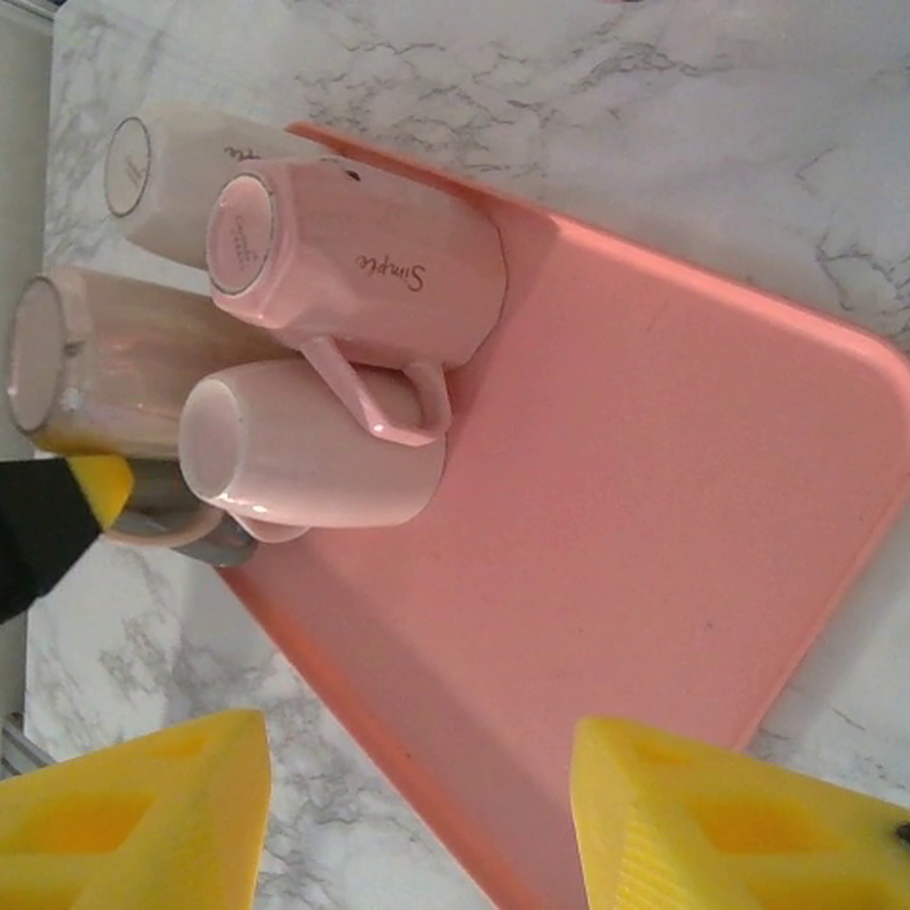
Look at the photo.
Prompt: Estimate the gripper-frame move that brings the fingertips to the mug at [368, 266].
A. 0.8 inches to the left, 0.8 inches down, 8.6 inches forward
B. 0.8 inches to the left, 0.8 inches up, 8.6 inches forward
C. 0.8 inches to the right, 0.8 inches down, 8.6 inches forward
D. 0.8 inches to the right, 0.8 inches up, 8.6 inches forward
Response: B

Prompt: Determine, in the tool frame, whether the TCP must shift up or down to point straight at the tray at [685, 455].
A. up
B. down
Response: B

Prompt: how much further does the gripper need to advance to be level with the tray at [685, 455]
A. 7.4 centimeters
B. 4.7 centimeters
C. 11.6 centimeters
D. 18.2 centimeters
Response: D

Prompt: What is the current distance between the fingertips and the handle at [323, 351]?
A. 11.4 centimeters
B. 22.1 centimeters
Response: B

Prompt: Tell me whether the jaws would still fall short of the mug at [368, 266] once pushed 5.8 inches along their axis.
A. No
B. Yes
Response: B

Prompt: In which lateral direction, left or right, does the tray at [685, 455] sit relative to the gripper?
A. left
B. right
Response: B

